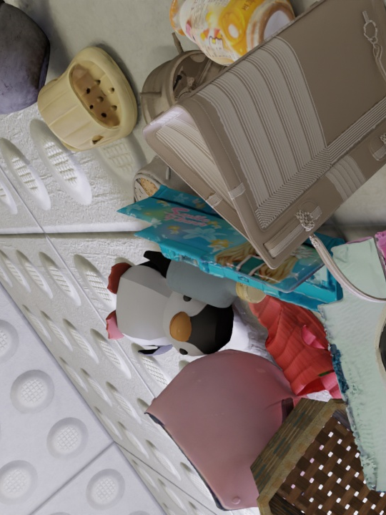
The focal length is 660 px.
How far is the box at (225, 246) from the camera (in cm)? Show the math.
Opposite edges: (118, 210), (342, 297)
Actual size ≈ 24.4 cm
Apparent size = sqrt((342 - 118)^2 + (297 - 210)^2) = 240 px
Distance from the camera = focal length * actual size / apparent size = 660 * 24.4 / 240 = 67.1 cm
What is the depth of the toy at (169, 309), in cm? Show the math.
Opposite edges: (105, 319), (234, 319)
Actual size ≈ 18.6 cm
Apparent size = 234 - 105 = 129 px
Distance from the camera = focal length * actual size / apparent size = 660 * 18.6 / 129 = 95.2 cm
